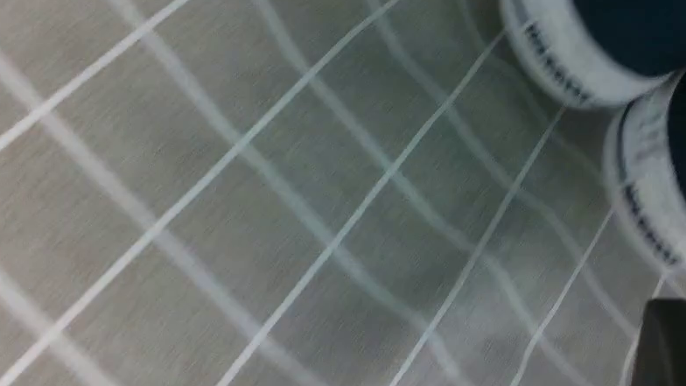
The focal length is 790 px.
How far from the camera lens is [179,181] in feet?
0.859

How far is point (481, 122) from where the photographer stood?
33.5 centimetres

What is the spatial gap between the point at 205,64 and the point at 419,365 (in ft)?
0.432

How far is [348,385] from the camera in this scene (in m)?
0.274

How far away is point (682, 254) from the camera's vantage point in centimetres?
24.7

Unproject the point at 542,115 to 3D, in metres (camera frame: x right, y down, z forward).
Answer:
(0.091, -0.035, 0.355)

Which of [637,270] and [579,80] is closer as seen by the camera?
[579,80]

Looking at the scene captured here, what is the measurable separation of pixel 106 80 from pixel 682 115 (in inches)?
7.14

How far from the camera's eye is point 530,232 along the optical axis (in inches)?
13.16

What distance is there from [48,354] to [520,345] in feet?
0.578

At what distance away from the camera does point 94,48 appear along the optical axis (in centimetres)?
25.8

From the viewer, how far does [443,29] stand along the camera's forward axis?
33.6 cm

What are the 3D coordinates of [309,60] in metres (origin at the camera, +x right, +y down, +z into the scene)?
(-0.013, -0.050, 0.297)

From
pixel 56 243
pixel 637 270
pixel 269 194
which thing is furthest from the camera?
pixel 637 270

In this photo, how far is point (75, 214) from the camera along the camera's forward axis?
9.58 inches

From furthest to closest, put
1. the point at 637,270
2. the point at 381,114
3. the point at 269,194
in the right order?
1. the point at 637,270
2. the point at 381,114
3. the point at 269,194

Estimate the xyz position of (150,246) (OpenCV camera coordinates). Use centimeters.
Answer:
(-5.9, 1.6, 25.2)

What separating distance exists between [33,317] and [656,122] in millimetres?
195

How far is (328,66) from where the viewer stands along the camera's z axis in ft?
0.987

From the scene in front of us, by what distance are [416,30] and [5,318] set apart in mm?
187

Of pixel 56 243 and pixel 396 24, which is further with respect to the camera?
pixel 396 24

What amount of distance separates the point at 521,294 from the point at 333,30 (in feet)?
0.433

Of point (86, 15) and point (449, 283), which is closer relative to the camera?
point (86, 15)
